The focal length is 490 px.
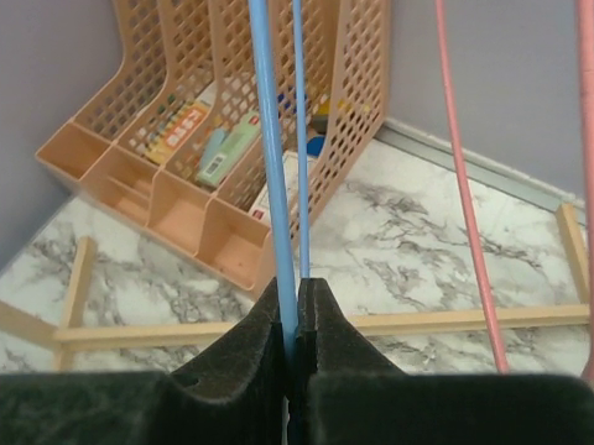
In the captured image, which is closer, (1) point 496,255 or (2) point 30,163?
(1) point 496,255

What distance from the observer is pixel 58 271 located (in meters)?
0.64

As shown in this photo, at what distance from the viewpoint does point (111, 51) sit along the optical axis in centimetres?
67.9

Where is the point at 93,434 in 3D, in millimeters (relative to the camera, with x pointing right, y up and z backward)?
(-13, -14, -32)

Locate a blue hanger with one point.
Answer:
[266,111]

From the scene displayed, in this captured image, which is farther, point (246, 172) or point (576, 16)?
point (246, 172)

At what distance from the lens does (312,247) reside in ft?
1.97

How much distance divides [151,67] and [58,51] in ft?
0.43

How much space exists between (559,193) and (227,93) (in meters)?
0.44

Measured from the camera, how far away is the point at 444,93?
21.72 inches

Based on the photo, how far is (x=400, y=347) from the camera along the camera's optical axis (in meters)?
0.53

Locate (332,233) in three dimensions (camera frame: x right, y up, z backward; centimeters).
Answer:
(4.4, -1.3, -60.6)

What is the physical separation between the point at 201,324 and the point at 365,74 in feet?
1.09

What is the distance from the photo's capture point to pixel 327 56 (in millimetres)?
629

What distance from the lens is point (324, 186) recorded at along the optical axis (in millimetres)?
603

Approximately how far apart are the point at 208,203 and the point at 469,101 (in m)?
0.33

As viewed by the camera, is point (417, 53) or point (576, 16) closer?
point (576, 16)

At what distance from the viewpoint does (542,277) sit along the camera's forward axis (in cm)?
54.1
